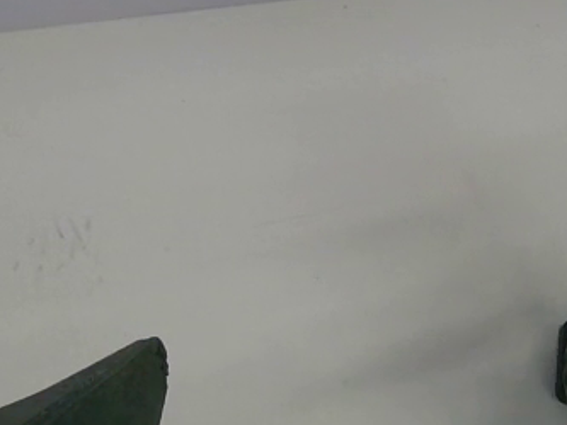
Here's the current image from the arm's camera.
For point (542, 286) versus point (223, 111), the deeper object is point (223, 111).
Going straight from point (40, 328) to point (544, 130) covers 45.0 cm.
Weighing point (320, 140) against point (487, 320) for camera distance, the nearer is point (487, 320).
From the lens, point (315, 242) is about 51.1 cm away.
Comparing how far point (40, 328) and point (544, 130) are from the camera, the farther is point (544, 130).
